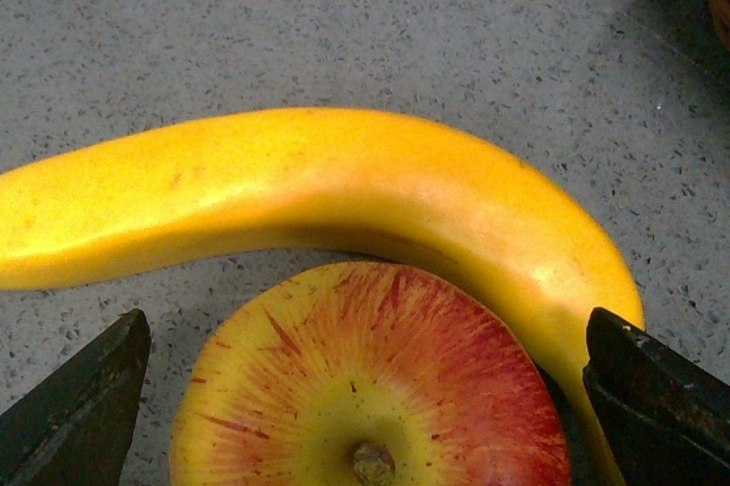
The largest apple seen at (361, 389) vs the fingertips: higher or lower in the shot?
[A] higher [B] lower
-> [B] lower
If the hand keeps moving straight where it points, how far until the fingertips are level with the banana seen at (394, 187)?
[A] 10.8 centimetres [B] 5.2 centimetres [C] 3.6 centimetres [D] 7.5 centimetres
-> [C] 3.6 centimetres
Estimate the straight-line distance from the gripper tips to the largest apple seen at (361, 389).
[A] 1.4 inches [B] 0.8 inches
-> [B] 0.8 inches
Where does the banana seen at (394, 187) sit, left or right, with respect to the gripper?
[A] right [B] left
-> [A] right
